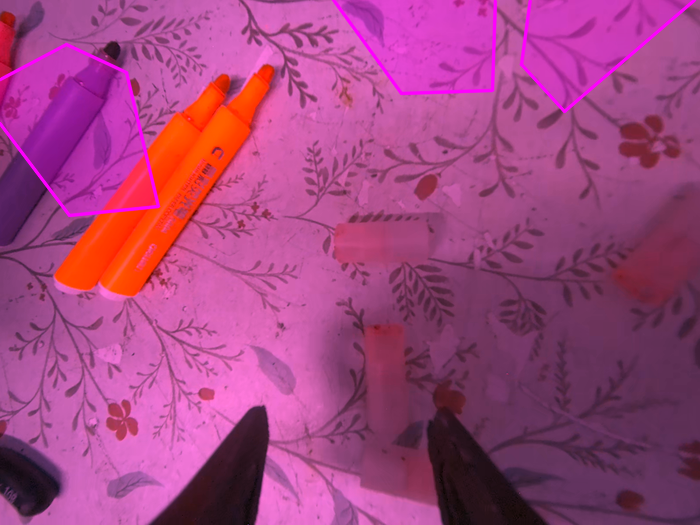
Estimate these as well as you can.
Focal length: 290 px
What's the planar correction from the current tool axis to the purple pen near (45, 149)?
left: 15.2 cm and up: 6.6 cm
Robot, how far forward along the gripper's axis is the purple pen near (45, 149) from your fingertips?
9.6 cm
